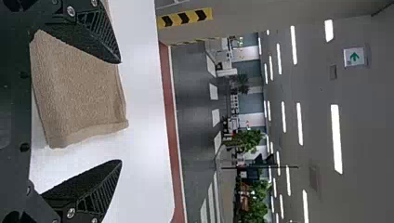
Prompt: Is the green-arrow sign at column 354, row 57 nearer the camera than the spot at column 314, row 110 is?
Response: yep

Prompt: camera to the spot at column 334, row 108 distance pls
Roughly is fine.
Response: 3.6 m

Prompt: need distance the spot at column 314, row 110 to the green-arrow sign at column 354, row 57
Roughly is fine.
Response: 2.4 m

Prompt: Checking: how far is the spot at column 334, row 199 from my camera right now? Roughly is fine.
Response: 4.1 m

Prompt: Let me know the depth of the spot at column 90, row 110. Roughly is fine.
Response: 0.3 m

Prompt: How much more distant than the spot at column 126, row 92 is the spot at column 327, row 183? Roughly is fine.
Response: 3.9 m

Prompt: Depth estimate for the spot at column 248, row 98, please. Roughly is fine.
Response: 11.6 m

